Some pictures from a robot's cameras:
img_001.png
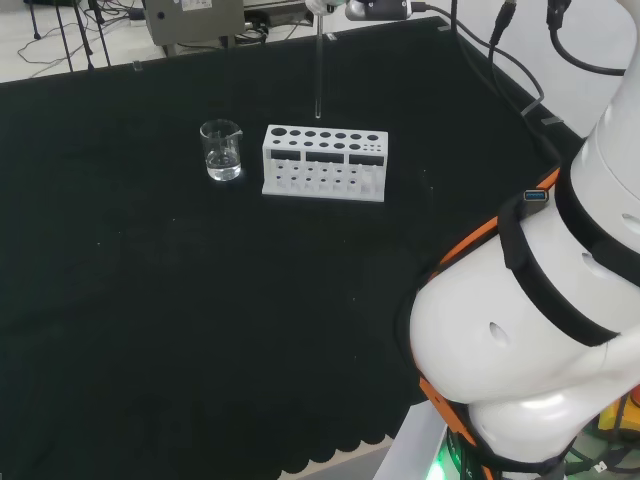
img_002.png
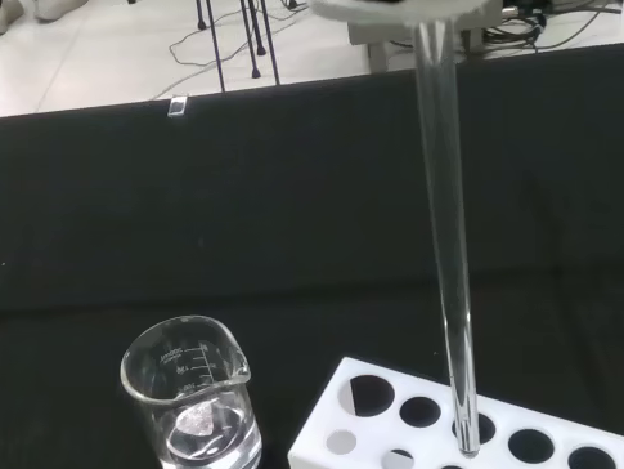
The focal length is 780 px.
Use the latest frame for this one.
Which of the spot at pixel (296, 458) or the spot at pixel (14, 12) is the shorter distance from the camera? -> the spot at pixel (296, 458)
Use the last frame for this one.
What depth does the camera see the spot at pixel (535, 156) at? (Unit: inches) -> 28.7 inches
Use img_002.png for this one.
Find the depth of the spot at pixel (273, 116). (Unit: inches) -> 33.3 inches
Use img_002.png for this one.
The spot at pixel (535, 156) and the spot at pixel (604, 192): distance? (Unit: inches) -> 3.0 inches
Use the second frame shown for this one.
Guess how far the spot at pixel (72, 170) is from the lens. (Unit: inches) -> 32.0 inches
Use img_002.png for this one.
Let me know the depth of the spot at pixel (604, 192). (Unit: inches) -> 26.6 inches
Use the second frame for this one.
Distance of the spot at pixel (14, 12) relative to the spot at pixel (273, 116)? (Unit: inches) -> 104.2 inches
